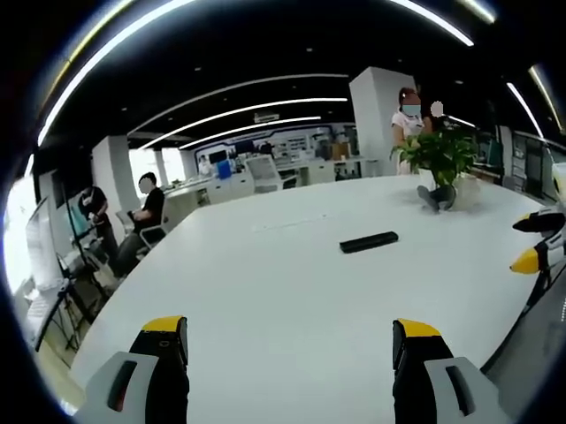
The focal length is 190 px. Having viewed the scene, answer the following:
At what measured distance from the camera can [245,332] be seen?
0.245 metres

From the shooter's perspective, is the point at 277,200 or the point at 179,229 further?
the point at 277,200

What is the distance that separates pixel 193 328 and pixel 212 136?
5.629 meters

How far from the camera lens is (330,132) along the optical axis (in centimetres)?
472.8

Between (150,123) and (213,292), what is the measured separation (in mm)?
4529

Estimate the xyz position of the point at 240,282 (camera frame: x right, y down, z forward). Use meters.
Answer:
(-0.109, 0.117, 0.367)

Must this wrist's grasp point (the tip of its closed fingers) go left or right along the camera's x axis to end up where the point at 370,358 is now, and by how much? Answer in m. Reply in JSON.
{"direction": "right", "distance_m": 0.099}

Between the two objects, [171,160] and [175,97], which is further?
[171,160]

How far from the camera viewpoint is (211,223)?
0.766 m

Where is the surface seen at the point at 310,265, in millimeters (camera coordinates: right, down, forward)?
(39, 82, 385)

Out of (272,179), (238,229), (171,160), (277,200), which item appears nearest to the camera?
(238,229)

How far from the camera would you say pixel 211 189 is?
251.2 centimetres

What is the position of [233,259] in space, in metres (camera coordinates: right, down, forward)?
(-0.149, 0.085, 0.457)

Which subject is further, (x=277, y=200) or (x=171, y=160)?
(x=171, y=160)

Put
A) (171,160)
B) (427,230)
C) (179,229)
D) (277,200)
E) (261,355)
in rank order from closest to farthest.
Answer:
(261,355) → (427,230) → (179,229) → (277,200) → (171,160)

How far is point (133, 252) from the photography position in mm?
1322

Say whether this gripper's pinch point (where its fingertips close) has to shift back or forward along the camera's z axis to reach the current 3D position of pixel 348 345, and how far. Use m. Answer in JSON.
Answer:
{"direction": "forward", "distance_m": 0.076}

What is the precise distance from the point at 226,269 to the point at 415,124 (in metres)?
1.651

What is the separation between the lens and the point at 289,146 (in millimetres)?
4577

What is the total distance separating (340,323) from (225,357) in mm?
172

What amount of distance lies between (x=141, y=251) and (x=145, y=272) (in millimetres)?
1436

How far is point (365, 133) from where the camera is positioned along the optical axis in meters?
2.915

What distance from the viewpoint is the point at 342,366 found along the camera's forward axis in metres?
0.173

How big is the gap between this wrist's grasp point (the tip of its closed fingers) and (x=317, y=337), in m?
0.147

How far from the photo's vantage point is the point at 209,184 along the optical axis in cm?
249.2

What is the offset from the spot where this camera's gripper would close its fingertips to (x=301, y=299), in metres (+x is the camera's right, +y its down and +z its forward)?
(0.017, 0.073, 0.176)

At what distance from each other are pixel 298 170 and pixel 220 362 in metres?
2.665
